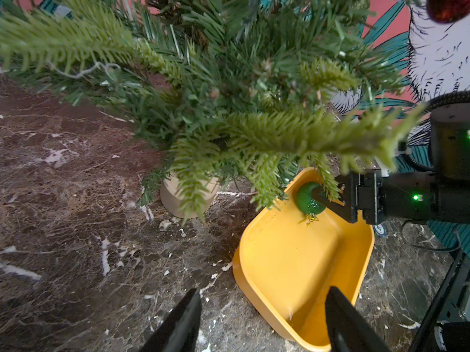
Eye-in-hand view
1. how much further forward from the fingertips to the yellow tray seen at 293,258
Around 7.2 inches forward.
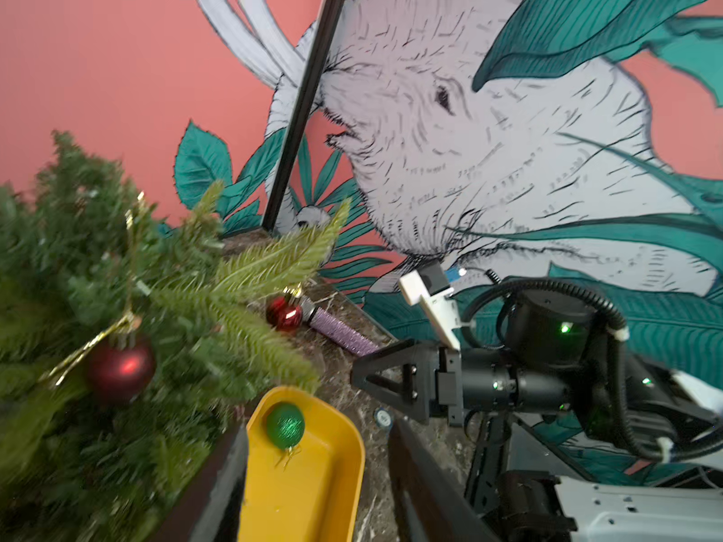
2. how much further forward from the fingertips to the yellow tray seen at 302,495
Around 6.8 inches forward.
